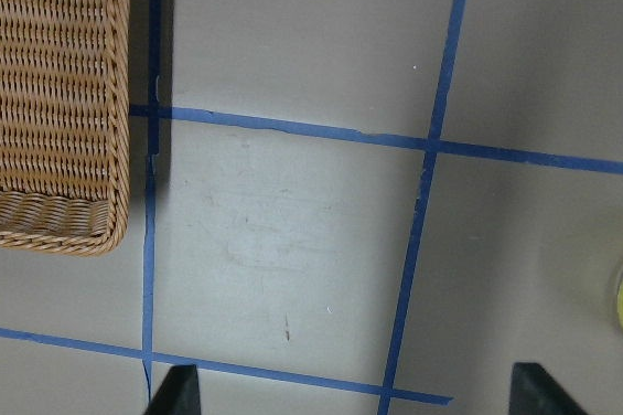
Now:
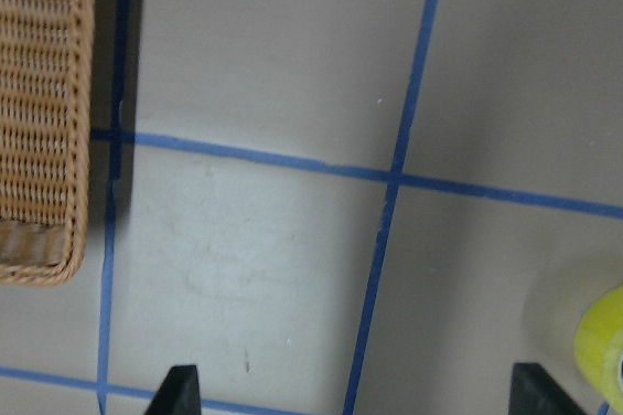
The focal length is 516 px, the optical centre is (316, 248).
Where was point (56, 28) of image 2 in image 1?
[93, 6]
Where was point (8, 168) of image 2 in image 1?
[51, 145]
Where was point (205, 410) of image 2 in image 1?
[247, 377]
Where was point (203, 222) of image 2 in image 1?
[241, 194]
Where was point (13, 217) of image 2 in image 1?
[58, 193]
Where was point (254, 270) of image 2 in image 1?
[291, 241]
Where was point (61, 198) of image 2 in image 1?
[102, 172]
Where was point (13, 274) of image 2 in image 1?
[61, 244]
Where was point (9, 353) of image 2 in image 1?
[60, 325]
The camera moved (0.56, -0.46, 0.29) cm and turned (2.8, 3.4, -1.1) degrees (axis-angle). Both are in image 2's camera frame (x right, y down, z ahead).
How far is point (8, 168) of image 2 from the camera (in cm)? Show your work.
Same point in image 1: (51, 145)
Lens distortion: small
Without the rotation = (51, 145) rotated by (-2.8, -3.4, 1.1) degrees = (16, 163)
Shift in x = 16 - 8 = 8 px, too small to triangulate
Depth: about 42.9 cm
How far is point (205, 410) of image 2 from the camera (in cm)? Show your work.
Same point in image 1: (247, 377)
Lens distortion: small
Without the rotation = (247, 377) rotated by (-2.8, -3.4, 1.1) degrees = (212, 404)
Shift in x = 212 - 205 = 7 px, too small to triangulate
Depth: about 49.9 cm
